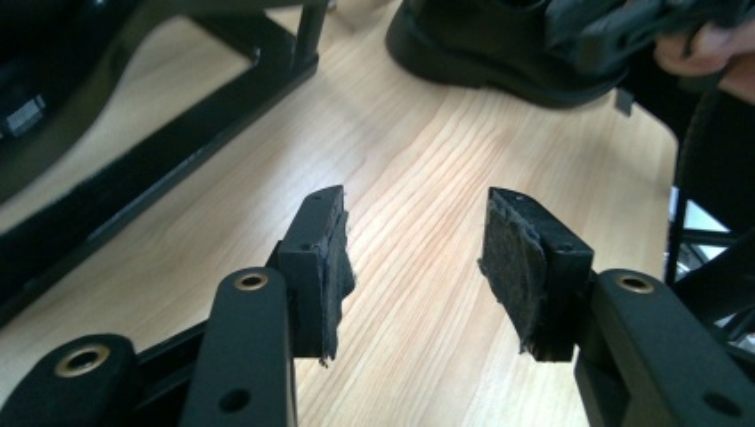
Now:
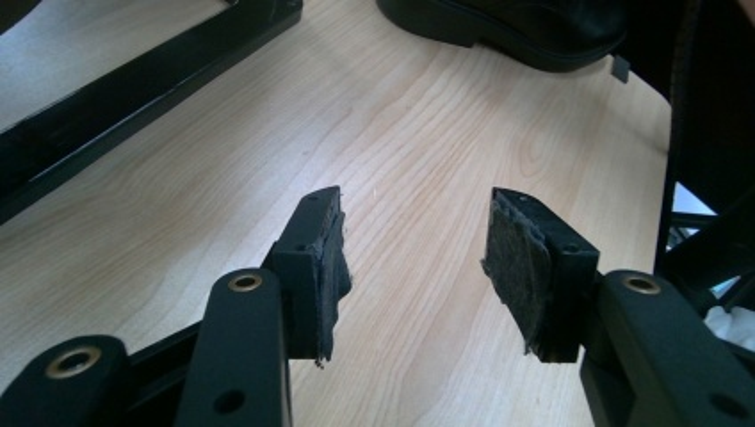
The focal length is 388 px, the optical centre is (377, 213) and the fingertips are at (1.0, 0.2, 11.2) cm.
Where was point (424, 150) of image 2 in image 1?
[435, 196]
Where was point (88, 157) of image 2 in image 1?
[127, 217]
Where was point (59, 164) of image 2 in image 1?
[106, 224]
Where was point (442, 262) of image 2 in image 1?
[453, 308]
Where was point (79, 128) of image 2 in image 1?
[122, 191]
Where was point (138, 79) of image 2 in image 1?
[170, 141]
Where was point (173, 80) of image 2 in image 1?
[201, 139]
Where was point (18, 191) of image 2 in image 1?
[72, 250]
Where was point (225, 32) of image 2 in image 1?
[247, 90]
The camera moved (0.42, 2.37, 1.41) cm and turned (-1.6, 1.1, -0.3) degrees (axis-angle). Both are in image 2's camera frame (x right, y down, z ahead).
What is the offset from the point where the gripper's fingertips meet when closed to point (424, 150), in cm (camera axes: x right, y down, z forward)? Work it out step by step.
Same point in image 1: (435, 196)
Lens distortion: small
Corrected for the turn = (435, 196) rotated by (1.6, -1.1, 0.3) degrees = (428, 185)
Disparity in y = 185 - 150 = 35 px
Pixels from centre = 185 - 213 = -28 px
Depth = (focal length × move down - pixels from centre × move ahead) / disparity = (388 × 2.37 - (-28) × 1.41) / 35 = (919.56 - (-39.48)) / 35 = 959.04 / 35 = 27.4 cm
Right of the camera = (x - centre x) × depth / focal length = (424 - 377) × 27.4 / 388 = 3.3 cm
Down from the camera = (y - centre y) × depth / focal length = (150 - 213) × 27.4 / 388 = -4.4 cm
From the fingertips = (right, down, depth) - fingertips = (3.3, -4.4, 27.4) - (1.0, 0.2, 11.2) = (2.3, -4.6, 16.2) cm
Between the fingers? no
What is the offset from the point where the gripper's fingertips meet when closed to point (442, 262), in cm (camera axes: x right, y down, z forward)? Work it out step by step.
Same point in image 1: (453, 308)
Lens distortion: small
Corrected for the turn = (453, 308) rotated by (1.6, -1.1, 0.3) degrees = (444, 297)
Disparity in y = 297 - 262 = 35 px
Pixels from centre = 297 - 213 = 84 px
Depth = (focal length × move down - pixels from centre × move ahead) / disparity = (388 × 2.37 - 84 × 1.41) / 35 = (919.56 - 118.44) / 35 = 801.12 / 35 = 22.9 cm
Right of the camera = (x - centre x) × depth / focal length = (442 - 377) × 22.9 / 388 = 3.8 cm
Down from the camera = (y - centre y) × depth / focal length = (262 - 213) × 22.9 / 388 = 2.9 cm
From the fingertips = (right, down, depth) - fingertips = (3.8, 2.9, 22.9) - (1.0, 0.2, 11.2) = (2.8, 2.7, 11.7) cm
Between the fingers? no
